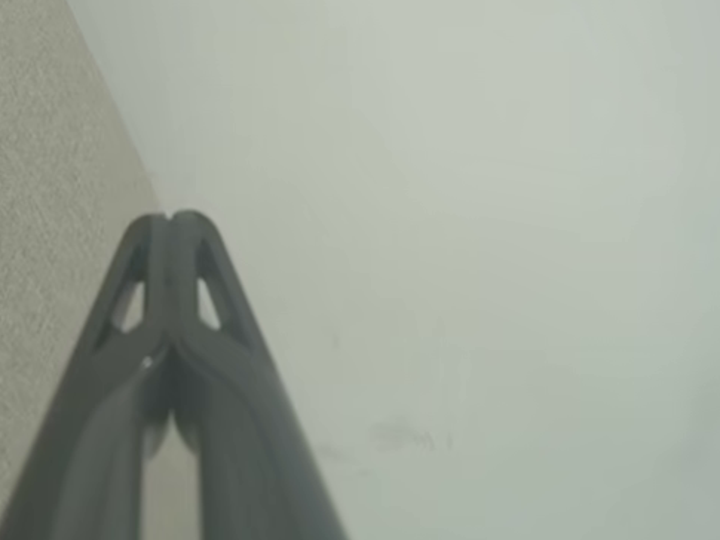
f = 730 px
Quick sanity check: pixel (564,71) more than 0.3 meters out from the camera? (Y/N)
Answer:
Y
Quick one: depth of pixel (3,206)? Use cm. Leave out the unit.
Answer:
25.6
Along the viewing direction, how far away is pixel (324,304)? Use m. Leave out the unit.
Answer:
0.813
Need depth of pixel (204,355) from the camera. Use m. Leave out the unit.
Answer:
0.081
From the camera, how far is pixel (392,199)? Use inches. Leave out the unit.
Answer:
28.7
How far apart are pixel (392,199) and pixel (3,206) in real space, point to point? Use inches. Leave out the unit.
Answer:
19.8
